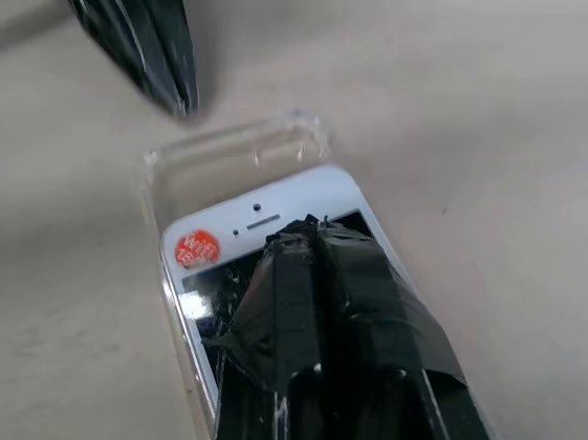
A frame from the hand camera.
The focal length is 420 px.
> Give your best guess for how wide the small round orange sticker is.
0.5 inches.
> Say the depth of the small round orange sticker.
4.5 inches.
